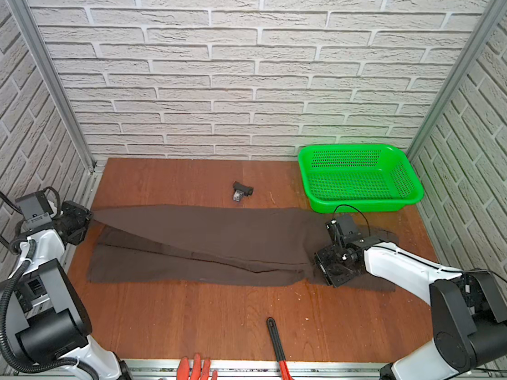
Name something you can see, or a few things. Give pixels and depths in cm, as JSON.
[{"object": "green plastic basket", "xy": [374, 177], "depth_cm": 121.9}, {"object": "small black clamp part", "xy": [239, 190], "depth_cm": 113.7}]
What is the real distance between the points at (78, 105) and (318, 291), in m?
0.957
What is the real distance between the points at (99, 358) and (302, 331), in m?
0.512
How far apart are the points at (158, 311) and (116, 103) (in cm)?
67.4
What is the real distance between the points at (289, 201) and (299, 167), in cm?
12.3
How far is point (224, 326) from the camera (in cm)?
86.4
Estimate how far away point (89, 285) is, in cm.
92.5
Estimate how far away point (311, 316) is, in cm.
88.7
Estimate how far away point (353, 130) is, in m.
1.183
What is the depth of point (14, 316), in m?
0.449
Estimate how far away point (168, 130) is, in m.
1.173
